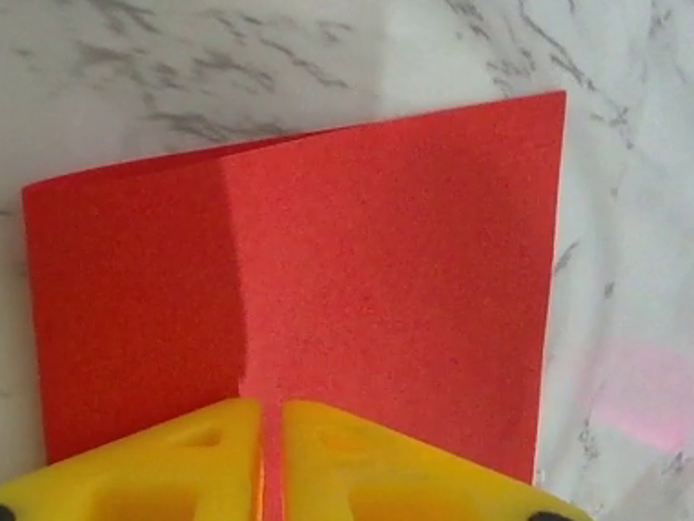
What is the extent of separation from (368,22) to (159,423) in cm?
5.6

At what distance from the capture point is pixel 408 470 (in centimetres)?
7.3

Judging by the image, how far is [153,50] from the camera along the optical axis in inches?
2.81

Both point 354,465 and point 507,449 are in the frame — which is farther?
point 507,449

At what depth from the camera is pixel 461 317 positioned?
0.401ft

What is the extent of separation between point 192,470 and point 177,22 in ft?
0.151

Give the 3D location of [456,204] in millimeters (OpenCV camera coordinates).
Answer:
(17, -9, 113)

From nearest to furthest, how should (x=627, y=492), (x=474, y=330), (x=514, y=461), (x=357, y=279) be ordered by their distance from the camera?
(x=357, y=279)
(x=474, y=330)
(x=514, y=461)
(x=627, y=492)

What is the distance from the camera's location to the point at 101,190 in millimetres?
70

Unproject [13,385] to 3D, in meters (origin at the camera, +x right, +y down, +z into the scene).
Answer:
(-0.034, 0.013, 0.070)

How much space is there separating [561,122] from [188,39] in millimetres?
77

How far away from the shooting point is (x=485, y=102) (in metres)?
0.113

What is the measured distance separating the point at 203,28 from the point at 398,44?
0.103ft

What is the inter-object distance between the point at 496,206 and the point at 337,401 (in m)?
0.042

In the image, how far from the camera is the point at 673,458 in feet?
0.698

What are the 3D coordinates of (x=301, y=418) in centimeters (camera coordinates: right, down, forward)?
(-0.5, 1.8, 8.4)

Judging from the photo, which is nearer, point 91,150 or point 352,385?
point 91,150

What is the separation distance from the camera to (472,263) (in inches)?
4.73

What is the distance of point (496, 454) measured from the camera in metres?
0.141

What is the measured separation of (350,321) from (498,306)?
0.121 ft

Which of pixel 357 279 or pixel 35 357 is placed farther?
pixel 357 279

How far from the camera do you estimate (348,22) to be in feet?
0.292

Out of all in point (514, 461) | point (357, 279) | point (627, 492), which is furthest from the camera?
point (627, 492)
